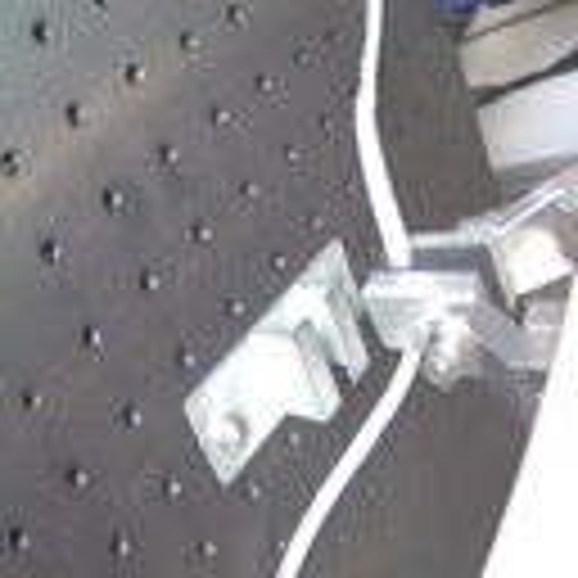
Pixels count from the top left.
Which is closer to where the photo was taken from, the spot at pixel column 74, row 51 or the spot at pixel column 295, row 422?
the spot at pixel column 74, row 51
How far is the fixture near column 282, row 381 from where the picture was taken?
174 millimetres
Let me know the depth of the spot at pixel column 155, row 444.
154 millimetres
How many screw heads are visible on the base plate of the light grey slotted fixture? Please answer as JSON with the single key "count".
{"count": 1}
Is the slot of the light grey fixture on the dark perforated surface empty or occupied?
Empty
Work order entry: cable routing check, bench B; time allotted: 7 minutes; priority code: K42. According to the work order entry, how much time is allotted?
7 minutes
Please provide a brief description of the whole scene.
A dark surface with a regular grid of holes fills most of the view, and a light grey slotted fixture is mounted on it. A white cable runs from the top of the image to the bottom, passing through the metallic jaws of a gripper at the right.
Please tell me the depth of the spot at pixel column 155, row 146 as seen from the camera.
155 millimetres
